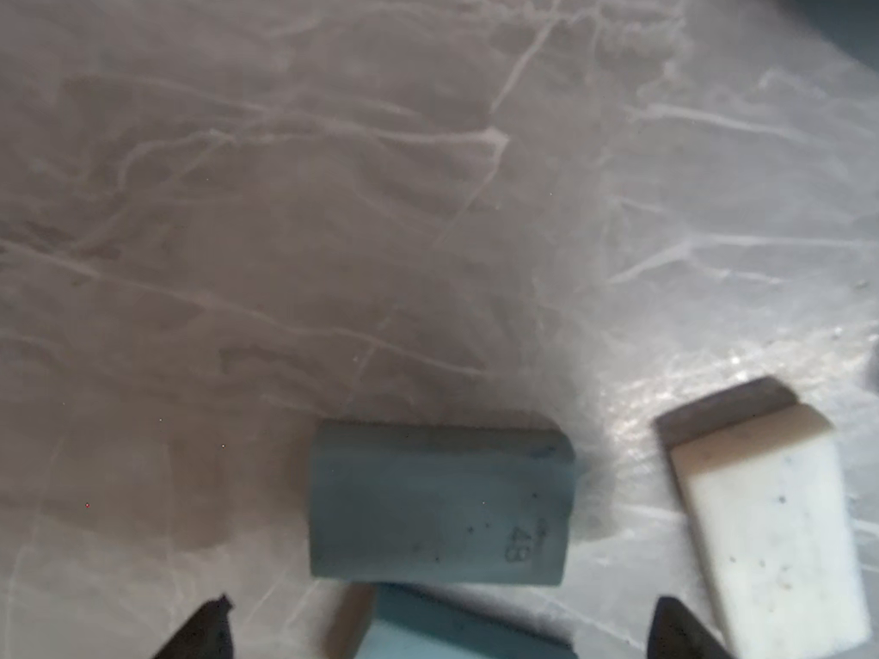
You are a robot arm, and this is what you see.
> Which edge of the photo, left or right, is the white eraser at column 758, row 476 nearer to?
right
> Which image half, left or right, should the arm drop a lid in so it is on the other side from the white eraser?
left
